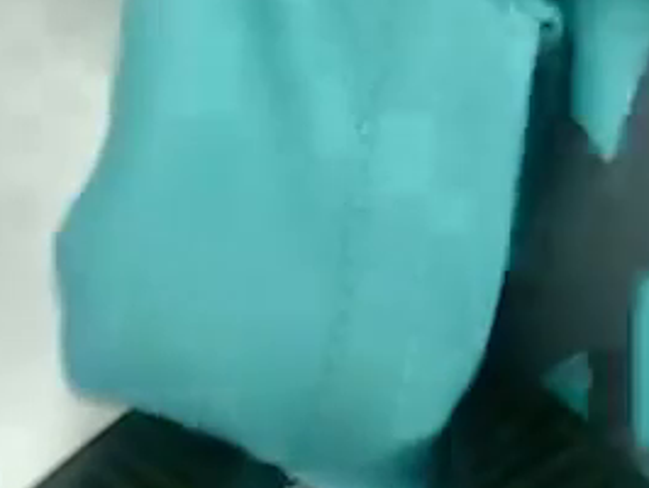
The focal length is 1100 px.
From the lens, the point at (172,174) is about 113 mm away.
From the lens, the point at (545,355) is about 128 mm away.
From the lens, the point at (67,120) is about 173 mm away.
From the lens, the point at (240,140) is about 113 mm away.
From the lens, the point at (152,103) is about 113 mm away.
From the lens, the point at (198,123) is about 113 mm away.
